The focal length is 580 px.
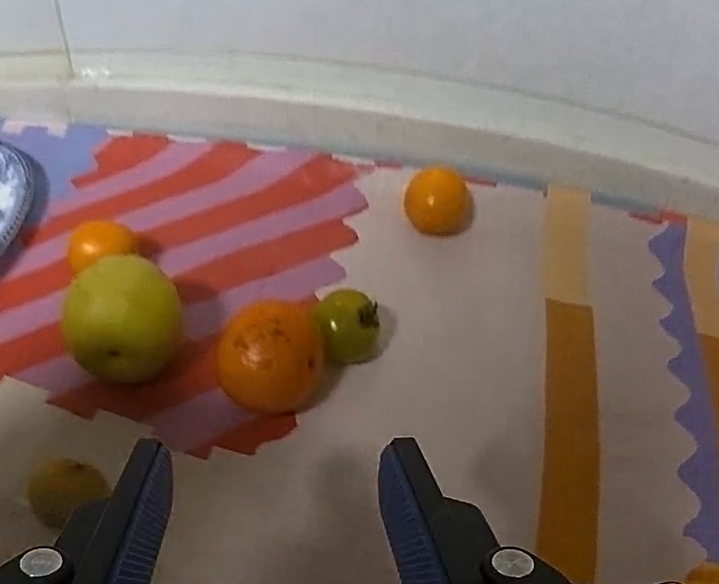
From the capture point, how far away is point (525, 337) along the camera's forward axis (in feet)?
0.825

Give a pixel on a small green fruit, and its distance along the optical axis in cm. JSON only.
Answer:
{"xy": [350, 324], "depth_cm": 22.2}

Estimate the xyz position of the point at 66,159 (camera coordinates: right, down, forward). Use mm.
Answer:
(-187, -87, 331)

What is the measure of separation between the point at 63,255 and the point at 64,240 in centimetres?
1.4

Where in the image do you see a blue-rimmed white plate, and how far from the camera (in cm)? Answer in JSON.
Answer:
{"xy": [6, 187], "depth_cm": 29.8}

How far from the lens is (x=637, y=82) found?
10.61 inches

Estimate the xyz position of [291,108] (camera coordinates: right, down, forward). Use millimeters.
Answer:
(-36, -104, 312)

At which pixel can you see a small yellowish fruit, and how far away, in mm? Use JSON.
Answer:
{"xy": [66, 489], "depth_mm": 164}

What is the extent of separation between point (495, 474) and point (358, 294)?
0.089m

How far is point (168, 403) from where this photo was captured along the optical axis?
21.6 centimetres

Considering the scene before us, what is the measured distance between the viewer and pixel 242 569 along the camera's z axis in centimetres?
17.2

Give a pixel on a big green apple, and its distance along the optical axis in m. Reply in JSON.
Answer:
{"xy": [122, 318], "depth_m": 0.197}

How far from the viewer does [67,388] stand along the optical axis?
0.216 m

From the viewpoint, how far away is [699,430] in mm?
220

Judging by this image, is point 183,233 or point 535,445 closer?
point 535,445

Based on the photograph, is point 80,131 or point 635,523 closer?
point 635,523

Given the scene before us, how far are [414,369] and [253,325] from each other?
0.074m

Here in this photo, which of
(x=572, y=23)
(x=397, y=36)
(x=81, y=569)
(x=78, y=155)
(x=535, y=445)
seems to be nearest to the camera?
(x=81, y=569)

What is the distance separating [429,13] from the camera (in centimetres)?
27.2

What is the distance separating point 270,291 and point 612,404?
0.162 meters

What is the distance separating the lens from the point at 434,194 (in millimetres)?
281
